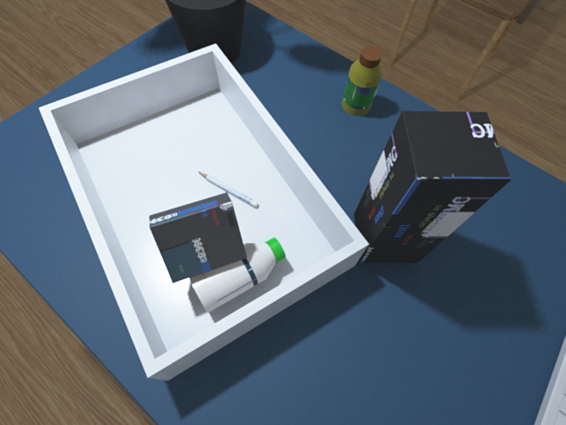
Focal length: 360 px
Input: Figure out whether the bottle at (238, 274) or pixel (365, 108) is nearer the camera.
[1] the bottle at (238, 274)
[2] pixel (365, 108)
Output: [1]
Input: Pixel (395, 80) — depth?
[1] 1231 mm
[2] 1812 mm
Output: [2]
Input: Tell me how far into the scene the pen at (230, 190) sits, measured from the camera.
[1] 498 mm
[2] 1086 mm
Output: [1]
